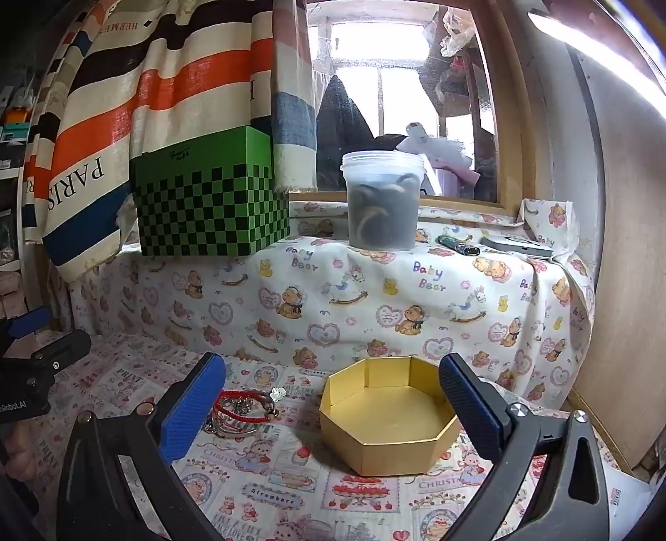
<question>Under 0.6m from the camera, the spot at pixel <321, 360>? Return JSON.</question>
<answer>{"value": true}</answer>
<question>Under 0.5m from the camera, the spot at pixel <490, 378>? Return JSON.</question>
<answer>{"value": true}</answer>
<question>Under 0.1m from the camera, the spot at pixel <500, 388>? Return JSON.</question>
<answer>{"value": false}</answer>
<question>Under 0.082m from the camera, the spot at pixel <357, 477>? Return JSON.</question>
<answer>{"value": false}</answer>
